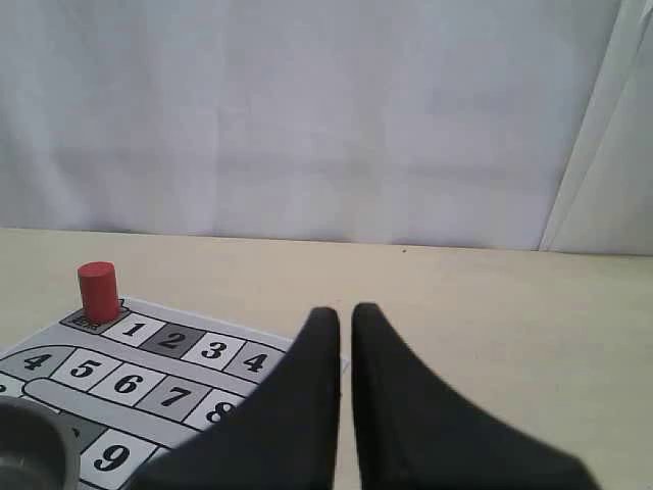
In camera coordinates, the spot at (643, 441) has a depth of 401 mm.
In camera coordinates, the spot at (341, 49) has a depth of 628 mm.
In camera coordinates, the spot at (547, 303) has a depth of 598 mm.
